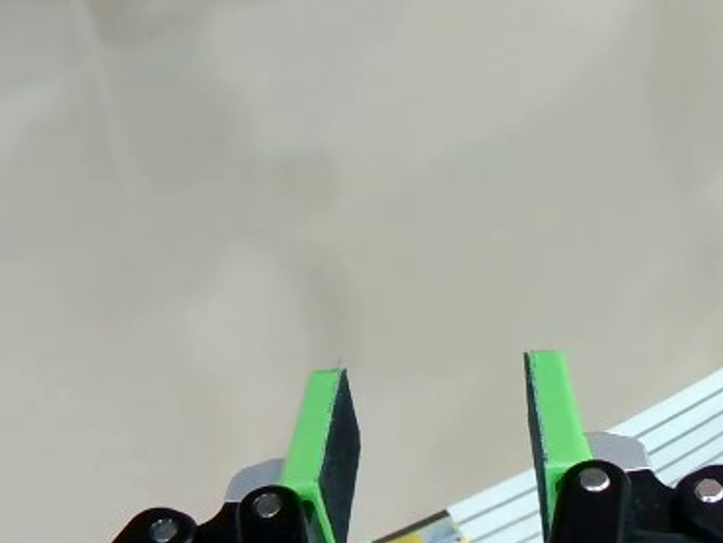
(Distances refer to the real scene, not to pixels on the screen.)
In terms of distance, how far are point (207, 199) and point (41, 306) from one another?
99 mm

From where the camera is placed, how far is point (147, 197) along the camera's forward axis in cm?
32.0

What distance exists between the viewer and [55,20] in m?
0.282

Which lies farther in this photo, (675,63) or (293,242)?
(675,63)

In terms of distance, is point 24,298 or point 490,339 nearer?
point 24,298

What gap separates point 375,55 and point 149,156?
11.7 centimetres

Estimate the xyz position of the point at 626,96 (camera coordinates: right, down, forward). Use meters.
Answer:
(0.150, -0.099, 0.373)

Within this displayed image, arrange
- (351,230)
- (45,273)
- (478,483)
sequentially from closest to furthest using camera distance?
(45,273)
(351,230)
(478,483)

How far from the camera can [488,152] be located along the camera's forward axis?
36.1cm

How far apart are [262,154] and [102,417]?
0.526ft

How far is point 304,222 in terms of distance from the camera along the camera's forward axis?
346 millimetres

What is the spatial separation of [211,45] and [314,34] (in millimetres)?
49

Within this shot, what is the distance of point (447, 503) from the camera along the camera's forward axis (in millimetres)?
429

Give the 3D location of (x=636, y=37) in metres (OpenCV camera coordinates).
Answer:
(0.154, -0.131, 0.362)

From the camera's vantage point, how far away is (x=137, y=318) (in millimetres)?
338

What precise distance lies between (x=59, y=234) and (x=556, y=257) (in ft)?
0.875

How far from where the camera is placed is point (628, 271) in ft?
1.351

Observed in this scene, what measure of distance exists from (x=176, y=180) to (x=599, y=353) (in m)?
0.274

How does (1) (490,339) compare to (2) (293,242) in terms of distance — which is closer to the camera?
(2) (293,242)

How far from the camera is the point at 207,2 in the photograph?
298 millimetres

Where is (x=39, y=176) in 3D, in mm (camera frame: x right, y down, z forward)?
(-150, -41, 303)

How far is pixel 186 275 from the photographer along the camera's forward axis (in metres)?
0.337

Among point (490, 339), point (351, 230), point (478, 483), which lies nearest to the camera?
point (351, 230)
